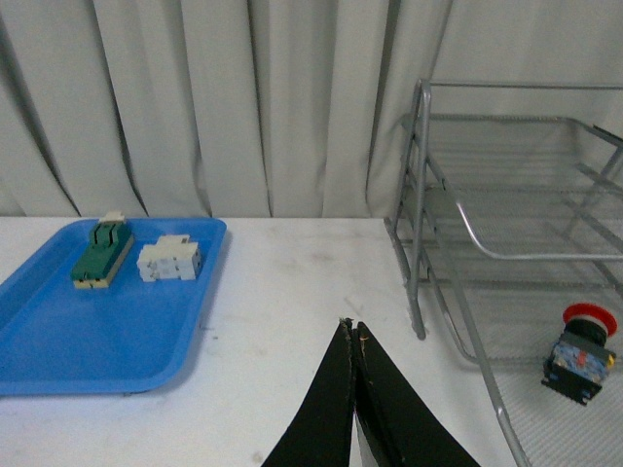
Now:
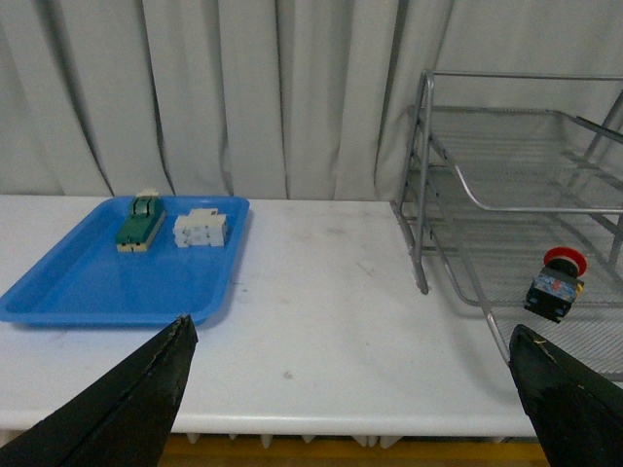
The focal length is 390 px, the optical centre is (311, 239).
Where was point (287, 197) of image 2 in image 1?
[270, 214]
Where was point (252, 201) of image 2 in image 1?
[230, 222]
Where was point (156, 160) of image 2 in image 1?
[122, 178]
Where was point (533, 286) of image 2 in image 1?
[554, 360]
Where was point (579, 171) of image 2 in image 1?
[597, 190]
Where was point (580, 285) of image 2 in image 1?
[611, 357]
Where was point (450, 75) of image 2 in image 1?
[449, 82]
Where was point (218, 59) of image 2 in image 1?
[184, 66]
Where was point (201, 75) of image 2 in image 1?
[165, 84]
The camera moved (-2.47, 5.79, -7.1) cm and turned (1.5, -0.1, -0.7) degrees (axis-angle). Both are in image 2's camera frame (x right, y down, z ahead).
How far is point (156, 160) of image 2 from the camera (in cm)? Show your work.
Same point in image 1: (122, 178)
Lens distortion: small
Corrected for the turn = (122, 178) rotated by (-1.5, 0.1, 0.7) degrees = (124, 186)
Parallax in x = 124 − 156 = -32 px
Pixels from centre = 124 − 311 = -187 px
Depth = (focal length × move right − pixels from centre × move ahead) / parallax = (390 × (-2.47) − (-187) × (-7.1)) / (-32) = (-963.3 − 1327.7) / (-32) = -2291 / (-32) = 71.6 cm
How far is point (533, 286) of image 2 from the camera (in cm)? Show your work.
Same point in image 1: (554, 360)
Lens distortion: small
Corrected for the turn = (554, 360) rotated by (-1.5, 0.1, 0.7) degrees = (555, 374)
Parallax in y = 374 − 286 = 88 px
Pixels from centre = 374 − 239 = 135 px
Depth = (focal length × move down − pixels from centre × move ahead) / parallax = (390 × 5.79 − 135 × (-7.1)) / 88 = (2258.1 − (-958.5)) / 88 = 3216.6 / 88 = 36.6 cm
